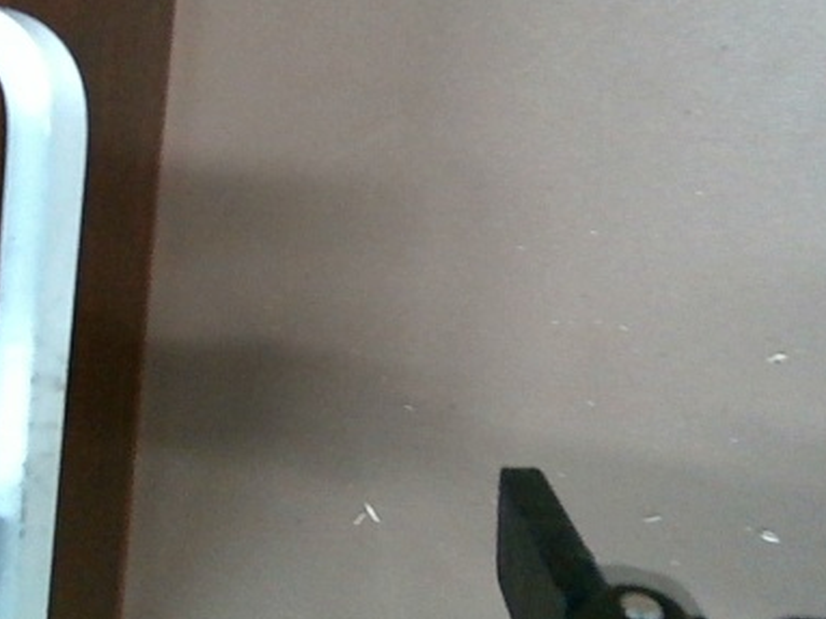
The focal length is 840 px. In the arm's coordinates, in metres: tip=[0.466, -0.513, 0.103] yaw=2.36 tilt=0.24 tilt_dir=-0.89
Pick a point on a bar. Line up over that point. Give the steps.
Bar: at (26, 361)
Where the gripper would land: (355, 361)
Offset right in the picture ~ -0.025 m
Offset up in the picture ~ 0.038 m
Picture right, in the arm's axes = (cos(yaw), sin(yaw)) = (cos(2.36), sin(2.36)) = (-0.710, 0.704)
Picture up, in the arm's axes = (-sin(yaw), cos(yaw)) = (-0.704, -0.710)
Move = offset right * picture right + offset up * picture up = -0.025 * (-0.710, 0.704) + 0.038 * (-0.704, -0.710) = (-0.009, -0.045) m
Target = tip + move = (0.466, -0.513) + (-0.009, -0.045) = (0.457, -0.558) m
Distance to move = sqrt((-0.009)**2 + (-0.045)**2) = 0.046 m
Lined up before the move (within 0.02 m)? 0.046 >= 0.02, so no
